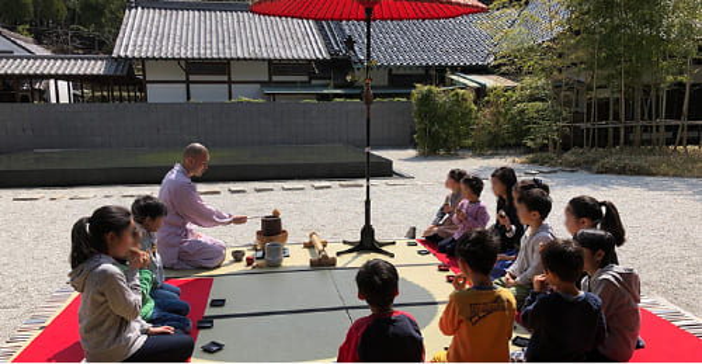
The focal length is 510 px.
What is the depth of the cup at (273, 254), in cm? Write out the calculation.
Opposite edges: (273, 242), (273, 267)
Real size ≈ 18.5 cm
Apparent size = 267 - 242 = 25 px
Depth = focal length · real size / apparent size = 510 · 18.5 / 25 = 377.4 cm
